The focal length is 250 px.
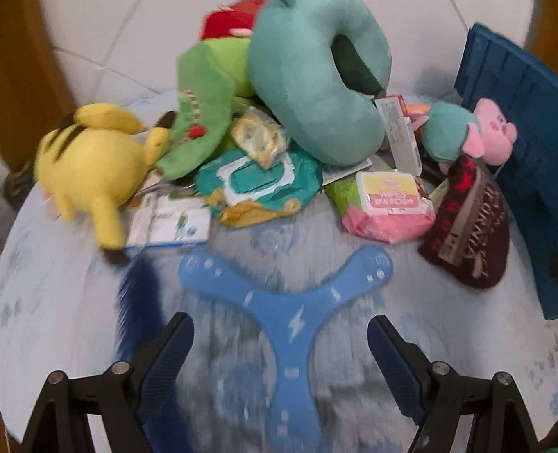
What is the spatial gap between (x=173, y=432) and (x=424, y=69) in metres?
0.96

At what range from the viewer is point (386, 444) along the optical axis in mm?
174

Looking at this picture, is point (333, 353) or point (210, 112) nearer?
point (333, 353)

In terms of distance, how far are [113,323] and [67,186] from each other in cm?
21.0

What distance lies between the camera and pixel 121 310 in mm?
245

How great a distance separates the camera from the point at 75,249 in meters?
0.31

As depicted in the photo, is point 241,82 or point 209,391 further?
point 241,82

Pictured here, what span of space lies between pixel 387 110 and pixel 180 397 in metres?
0.46

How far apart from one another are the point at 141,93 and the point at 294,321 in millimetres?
759

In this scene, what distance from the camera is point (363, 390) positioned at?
0.701 feet

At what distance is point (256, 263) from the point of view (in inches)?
11.80

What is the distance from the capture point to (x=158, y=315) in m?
0.26

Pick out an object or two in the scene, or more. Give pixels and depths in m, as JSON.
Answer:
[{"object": "teal neck pillow", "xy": [312, 90], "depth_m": 0.227}, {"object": "pink wipes pack", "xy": [389, 208], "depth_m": 0.301}, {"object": "teal wipes pack", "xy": [259, 182], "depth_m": 0.315}, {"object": "yellow plush", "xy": [90, 167], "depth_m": 0.268}, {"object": "light blue three-armed boomerang", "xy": [285, 311], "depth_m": 0.258}, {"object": "dark blue feather", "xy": [138, 298], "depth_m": 0.259}]

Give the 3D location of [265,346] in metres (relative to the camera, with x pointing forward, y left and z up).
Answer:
(0.243, 0.014, -0.126)

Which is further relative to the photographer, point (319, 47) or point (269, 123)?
point (269, 123)

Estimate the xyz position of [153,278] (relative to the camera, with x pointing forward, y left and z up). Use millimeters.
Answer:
(284, 158, -63)

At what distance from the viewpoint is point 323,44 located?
0.723 ft

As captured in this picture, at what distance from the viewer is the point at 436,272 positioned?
0.29m
